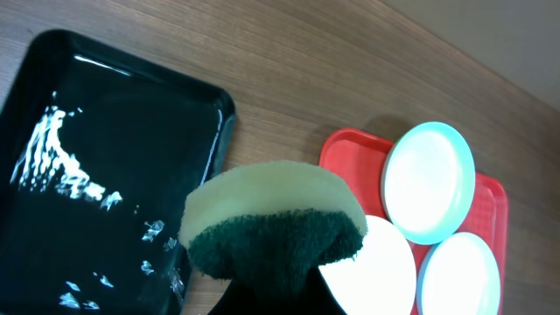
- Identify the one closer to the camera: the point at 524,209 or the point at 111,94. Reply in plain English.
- The point at 111,94, it seems.
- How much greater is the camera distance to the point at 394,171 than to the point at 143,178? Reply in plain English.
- 0.124 meters behind.
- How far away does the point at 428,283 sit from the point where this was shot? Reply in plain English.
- Somewhere near 0.435 meters.
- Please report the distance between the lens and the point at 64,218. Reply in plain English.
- About 0.271 meters.
